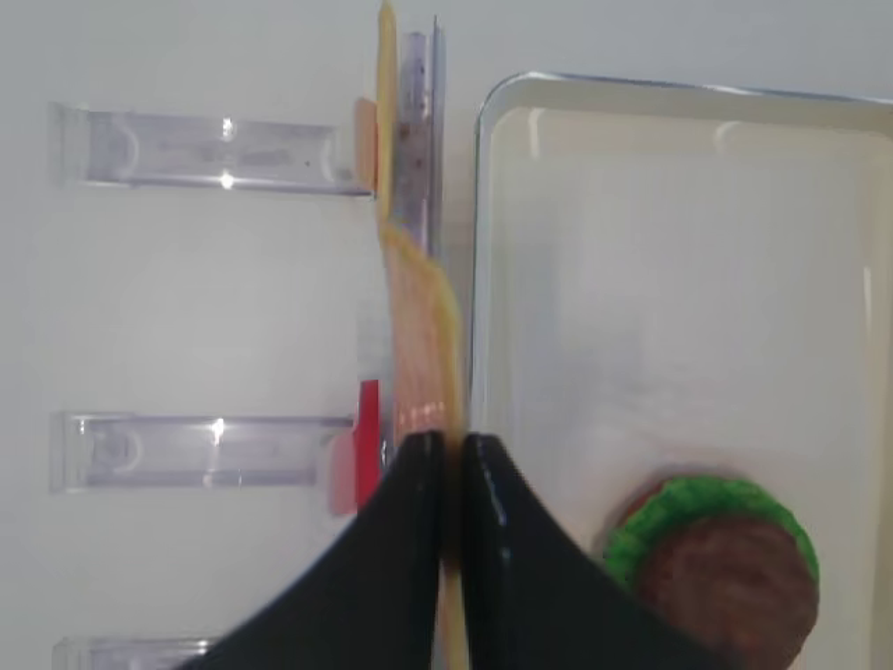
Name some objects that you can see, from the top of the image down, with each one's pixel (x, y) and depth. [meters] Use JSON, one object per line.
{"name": "clear plastic holder", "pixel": [95, 147], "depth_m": 0.339}
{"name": "white plastic tray", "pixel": [670, 278], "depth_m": 0.373}
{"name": "red plastic piece", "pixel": [366, 432], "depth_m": 0.282}
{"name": "clear plastic holder", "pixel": [91, 451], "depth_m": 0.341}

